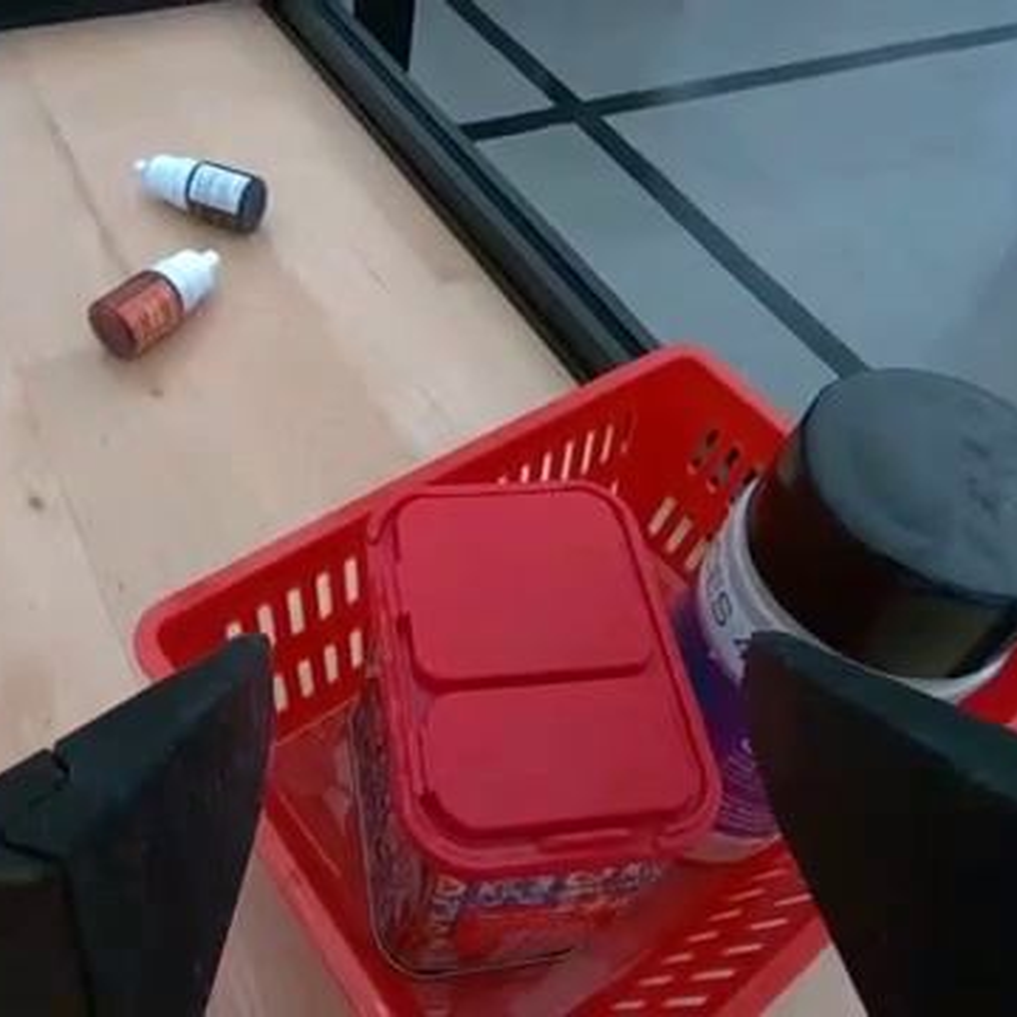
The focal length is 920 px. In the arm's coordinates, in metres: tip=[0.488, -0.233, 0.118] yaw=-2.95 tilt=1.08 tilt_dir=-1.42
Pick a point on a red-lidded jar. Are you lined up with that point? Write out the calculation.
Red-lidded jar: pixel (540, 665)
Going straight down, the gripper lands at: (476, 769)
Offset right in the picture ≈ 0.010 m
Offset up in the picture ≈ 0.016 m
Picture right, in the arm's axes = (cos(yaw), sin(yaw)) = (cos(-2.95), sin(-2.95)) = (-0.982, -0.190)
Picture up, in the arm's axes = (-sin(yaw), cos(yaw)) = (0.190, -0.982)
Move = offset right × picture right + offset up × picture up = 0.010 × (-0.982, -0.190) + 0.016 × (0.190, -0.982) = (-0.007, -0.018) m
Target = tip + move = (0.488, -0.233) + (-0.007, -0.018) = (0.481, -0.251) m
Distance to move = √((-0.007)² + (-0.018)²) = 0.019 m
Lined up (within 0.02 m)? 0.019 < 0.02, so yes
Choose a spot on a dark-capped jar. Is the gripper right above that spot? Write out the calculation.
Dark-capped jar: pixel (911, 538)
Going straight down, the gripper lands at: (476, 769)
Offset right in the picture ≈ 0.057 m
Offset up in the picture ≈ 0.022 m
Picture right, in the arm's axes = (cos(yaw), sin(yaw)) = (cos(-2.95), sin(-2.95)) = (-0.982, -0.190)
Picture up, in the arm's axes = (-sin(yaw), cos(yaw)) = (0.190, -0.982)
Move = offset right × picture right + offset up × picture up = 0.057 × (-0.982, -0.190) + 0.022 × (0.190, -0.982) = (-0.052, -0.032) m
Target = tip + move = (0.488, -0.233) + (-0.052, -0.032) = (0.436, -0.265) m
Distance to move = √((-0.052)² + (-0.032)²) = 0.061 m
Lined up (within 0.02 m)? 0.061 ≥ 0.02, so no
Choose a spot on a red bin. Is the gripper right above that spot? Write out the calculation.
Red bin: pixel (642, 464)
Going straight down, the gripper lands at: (476, 769)
Offset right in the picture ≈ 0.054 m
Offset up in the picture ≈ 0.109 m
Picture right, in the arm's axes = (cos(yaw), sin(yaw)) = (cos(-2.95), sin(-2.95)) = (-0.982, -0.190)
Picture up, in the arm's axes = (-sin(yaw), cos(yaw)) = (0.190, -0.982)
Move = offset right × picture right + offset up × picture up = 0.054 × (-0.982, -0.190) + 0.109 × (0.190, -0.982) = (-0.032, -0.117) m
Target = tip + move = (0.488, -0.233) + (-0.032, -0.117) = (0.456, -0.350) m
Distance to move = √((-0.032)² + (-0.117)²) = 0.121 m
Lined up (within 0.02 m)? 0.121 ≥ 0.02, so no
